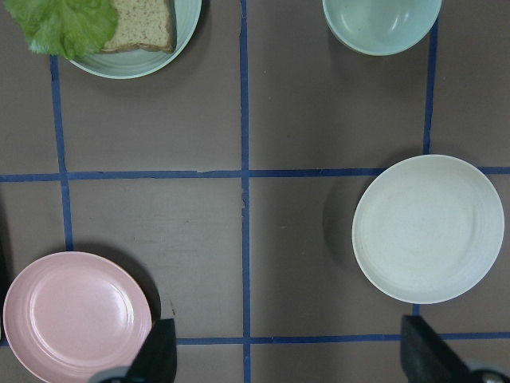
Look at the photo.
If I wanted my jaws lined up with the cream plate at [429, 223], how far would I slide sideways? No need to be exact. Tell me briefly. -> About 22 centimeters to the right, I think.
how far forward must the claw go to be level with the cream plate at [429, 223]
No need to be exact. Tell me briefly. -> Approx. 35 centimeters.
